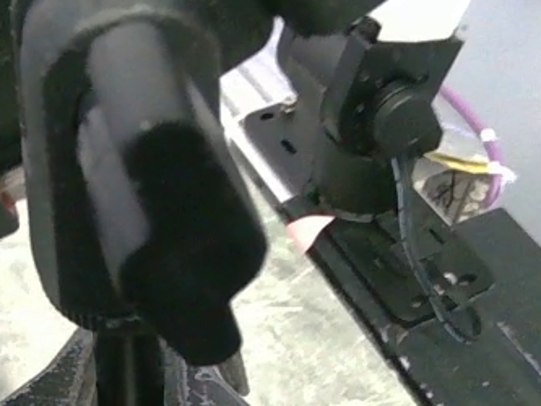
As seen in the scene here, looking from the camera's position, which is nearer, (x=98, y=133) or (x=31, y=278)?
(x=98, y=133)

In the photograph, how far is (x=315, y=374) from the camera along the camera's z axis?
39.5cm

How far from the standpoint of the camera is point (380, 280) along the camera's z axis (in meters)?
0.432

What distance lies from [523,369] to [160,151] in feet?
1.257

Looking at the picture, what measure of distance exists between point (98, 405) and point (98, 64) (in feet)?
0.182

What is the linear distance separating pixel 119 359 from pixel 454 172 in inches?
16.41

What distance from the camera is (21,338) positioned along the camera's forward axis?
1.299 feet

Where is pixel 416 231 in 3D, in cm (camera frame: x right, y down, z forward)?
(8.8, 1.8, 44.9)

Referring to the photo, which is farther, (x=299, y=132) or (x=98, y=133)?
(x=299, y=132)

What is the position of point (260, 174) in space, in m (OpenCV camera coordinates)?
(-0.008, -0.019, 0.492)

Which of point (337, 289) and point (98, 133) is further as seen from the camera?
point (337, 289)

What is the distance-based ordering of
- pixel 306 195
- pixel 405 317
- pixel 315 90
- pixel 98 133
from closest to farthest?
pixel 98 133, pixel 315 90, pixel 405 317, pixel 306 195

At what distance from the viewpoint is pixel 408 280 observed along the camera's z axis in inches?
17.02

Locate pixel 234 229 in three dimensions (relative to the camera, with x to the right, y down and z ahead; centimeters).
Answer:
(-0.4, 0.3, 6.9)

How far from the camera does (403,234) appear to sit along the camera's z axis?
44.3cm

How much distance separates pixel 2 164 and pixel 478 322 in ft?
0.987

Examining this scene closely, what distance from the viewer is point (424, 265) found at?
1.414ft

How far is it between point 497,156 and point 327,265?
15.6 centimetres

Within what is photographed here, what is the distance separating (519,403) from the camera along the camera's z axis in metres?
0.390

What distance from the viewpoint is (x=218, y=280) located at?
0.071 m

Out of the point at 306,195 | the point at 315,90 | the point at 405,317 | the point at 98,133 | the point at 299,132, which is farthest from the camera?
the point at 299,132

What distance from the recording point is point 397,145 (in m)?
0.384

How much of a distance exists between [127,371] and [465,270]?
36.3 centimetres
